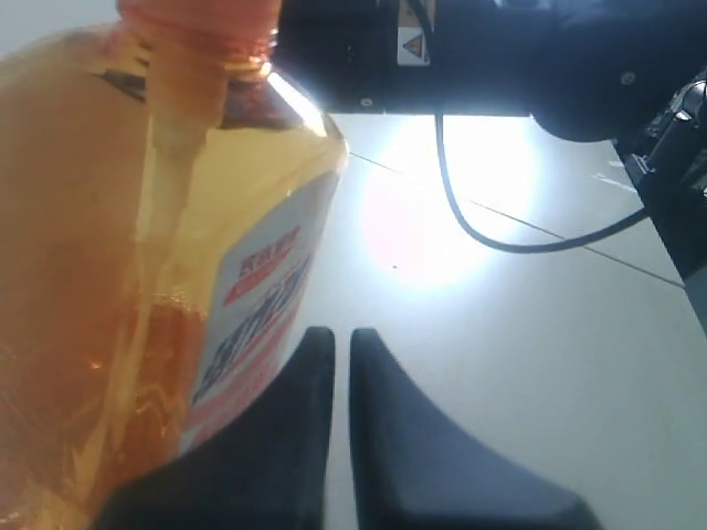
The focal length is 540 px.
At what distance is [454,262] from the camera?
1.638 feet

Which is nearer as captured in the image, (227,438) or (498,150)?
(227,438)

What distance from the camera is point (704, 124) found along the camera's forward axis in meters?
0.77

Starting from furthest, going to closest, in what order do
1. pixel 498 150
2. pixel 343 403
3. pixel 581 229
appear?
pixel 498 150 → pixel 581 229 → pixel 343 403

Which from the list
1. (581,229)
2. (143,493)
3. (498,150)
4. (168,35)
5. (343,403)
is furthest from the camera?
(498,150)

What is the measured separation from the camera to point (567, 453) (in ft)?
1.13

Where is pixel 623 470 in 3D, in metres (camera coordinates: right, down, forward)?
(0.170, 0.145, 0.344)

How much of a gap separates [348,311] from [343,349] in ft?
0.13

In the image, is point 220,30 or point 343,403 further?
point 343,403

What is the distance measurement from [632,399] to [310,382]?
1.290 ft

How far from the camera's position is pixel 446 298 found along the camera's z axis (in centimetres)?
44.8

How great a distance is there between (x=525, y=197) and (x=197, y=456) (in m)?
0.65

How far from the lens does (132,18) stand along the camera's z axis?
0.381 ft

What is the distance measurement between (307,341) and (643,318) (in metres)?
0.49

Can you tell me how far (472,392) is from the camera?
366 millimetres

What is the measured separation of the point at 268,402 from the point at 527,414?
0.32 m

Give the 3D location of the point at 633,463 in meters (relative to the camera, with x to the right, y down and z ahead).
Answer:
(0.181, 0.143, 0.353)

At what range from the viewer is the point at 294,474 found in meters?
0.06

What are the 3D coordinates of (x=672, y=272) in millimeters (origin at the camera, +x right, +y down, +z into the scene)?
(353, 35, 605)

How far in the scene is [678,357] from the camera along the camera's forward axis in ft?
1.54

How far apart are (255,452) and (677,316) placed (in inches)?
22.25

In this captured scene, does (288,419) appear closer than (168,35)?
Yes

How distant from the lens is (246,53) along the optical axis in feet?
0.40
